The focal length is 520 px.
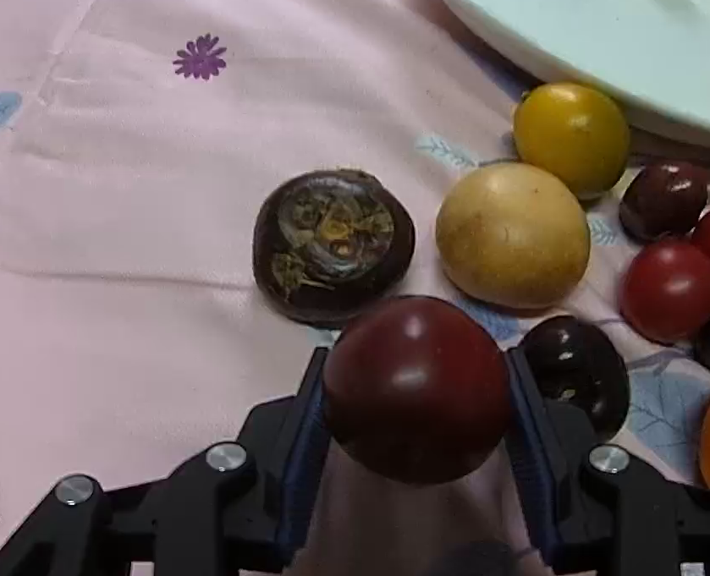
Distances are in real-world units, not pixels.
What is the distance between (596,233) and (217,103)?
0.493 ft

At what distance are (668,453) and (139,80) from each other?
24.1 cm

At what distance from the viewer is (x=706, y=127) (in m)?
0.147

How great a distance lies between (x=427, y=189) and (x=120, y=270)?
0.346ft

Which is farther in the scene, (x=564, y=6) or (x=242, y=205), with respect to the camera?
(x=564, y=6)

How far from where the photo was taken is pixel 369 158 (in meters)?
0.177

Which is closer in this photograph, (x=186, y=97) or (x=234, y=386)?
(x=234, y=386)

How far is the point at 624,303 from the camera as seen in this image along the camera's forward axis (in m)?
0.142

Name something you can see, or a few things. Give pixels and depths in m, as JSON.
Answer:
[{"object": "dark red plum", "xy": [415, 406], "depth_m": 0.093}, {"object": "dark brown flat fruit", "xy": [332, 245], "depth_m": 0.137}, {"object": "white oval plate", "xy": [669, 63], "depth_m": 0.204}]

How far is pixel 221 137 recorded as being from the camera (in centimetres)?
18.3

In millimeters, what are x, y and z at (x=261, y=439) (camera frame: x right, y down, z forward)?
(-17, 27, 91)

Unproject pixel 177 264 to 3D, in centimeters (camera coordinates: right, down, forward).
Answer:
(-5.6, -0.6, 15.8)

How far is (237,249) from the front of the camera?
0.161m

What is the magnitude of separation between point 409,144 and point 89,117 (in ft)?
0.434

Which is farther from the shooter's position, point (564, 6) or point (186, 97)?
point (564, 6)

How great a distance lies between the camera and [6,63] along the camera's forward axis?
0.670 ft

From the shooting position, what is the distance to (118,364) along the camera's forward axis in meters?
0.142

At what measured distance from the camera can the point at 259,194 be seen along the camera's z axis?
17.1cm
